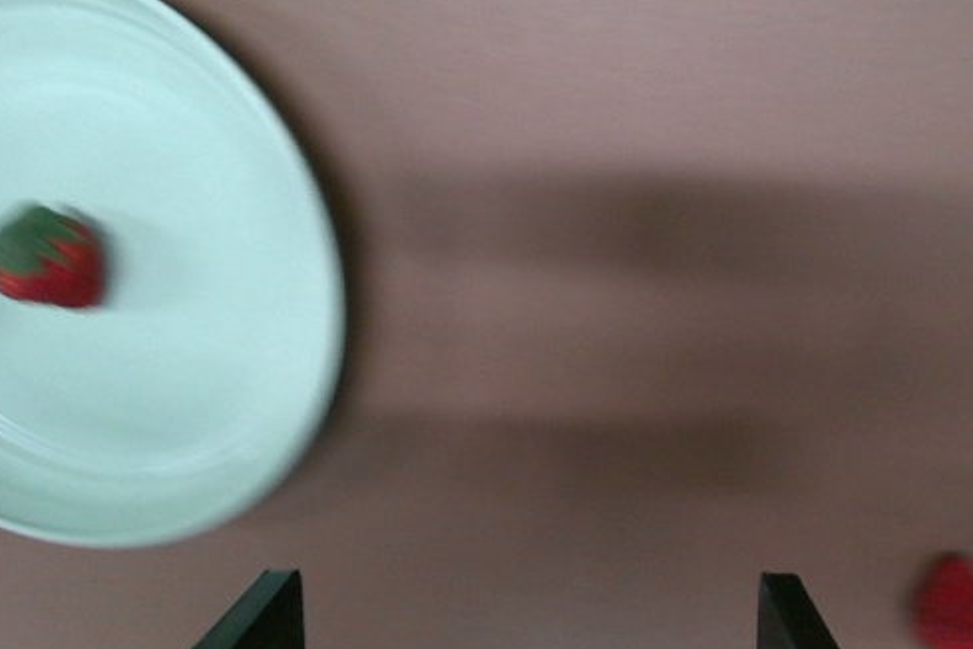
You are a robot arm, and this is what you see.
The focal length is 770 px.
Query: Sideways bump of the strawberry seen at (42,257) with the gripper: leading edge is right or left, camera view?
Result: left
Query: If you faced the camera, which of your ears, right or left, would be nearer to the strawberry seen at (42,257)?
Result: right
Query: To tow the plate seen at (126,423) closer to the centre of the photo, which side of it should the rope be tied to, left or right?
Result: right
